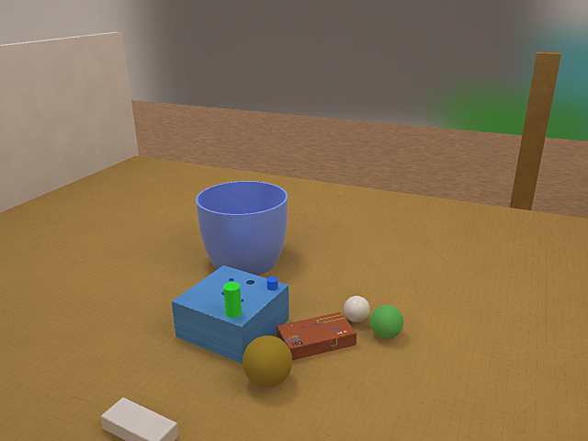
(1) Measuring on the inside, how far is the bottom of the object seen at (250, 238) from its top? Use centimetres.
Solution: about 11.2 cm
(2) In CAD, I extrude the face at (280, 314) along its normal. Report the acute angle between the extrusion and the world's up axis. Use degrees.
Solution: about 90 degrees
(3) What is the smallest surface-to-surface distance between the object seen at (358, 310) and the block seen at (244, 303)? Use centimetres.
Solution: about 7.4 cm
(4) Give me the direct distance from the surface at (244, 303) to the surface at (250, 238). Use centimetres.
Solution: about 14.3 cm
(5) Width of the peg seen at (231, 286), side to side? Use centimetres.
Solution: about 2.0 cm
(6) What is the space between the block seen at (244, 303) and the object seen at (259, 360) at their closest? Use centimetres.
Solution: about 1.4 cm
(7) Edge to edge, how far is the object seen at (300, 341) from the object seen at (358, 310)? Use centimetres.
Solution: about 0.7 cm
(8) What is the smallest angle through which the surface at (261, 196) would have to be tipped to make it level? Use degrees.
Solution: about 89 degrees
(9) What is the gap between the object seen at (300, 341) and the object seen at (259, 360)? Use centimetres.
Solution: about 1.4 cm
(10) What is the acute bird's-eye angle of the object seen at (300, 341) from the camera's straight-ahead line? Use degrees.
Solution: about 71 degrees
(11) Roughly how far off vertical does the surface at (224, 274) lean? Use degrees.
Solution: about 90 degrees
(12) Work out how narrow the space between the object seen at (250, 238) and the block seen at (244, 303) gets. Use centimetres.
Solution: about 4.4 cm
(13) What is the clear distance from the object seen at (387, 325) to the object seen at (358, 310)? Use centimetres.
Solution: about 1.0 cm
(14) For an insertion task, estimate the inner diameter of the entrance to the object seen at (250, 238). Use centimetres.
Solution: about 13.7 cm
